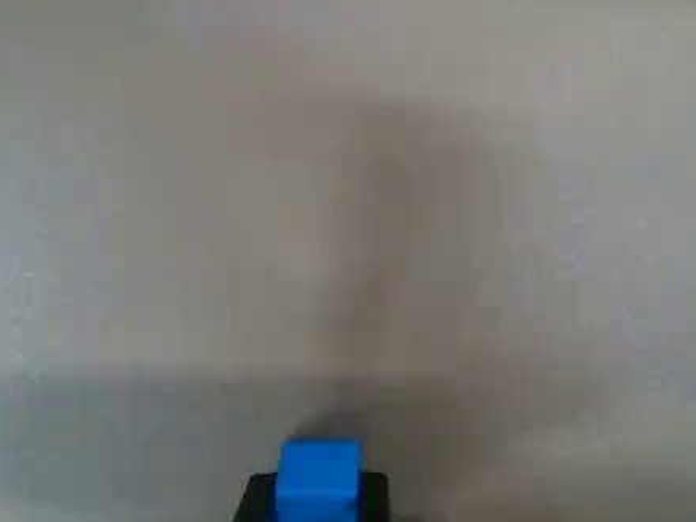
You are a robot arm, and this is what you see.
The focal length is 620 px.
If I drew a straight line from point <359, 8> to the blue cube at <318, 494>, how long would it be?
4.0 inches
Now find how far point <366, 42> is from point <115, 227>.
2.6 inches
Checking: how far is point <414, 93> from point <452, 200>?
0.9 inches
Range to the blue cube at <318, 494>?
5.3 inches
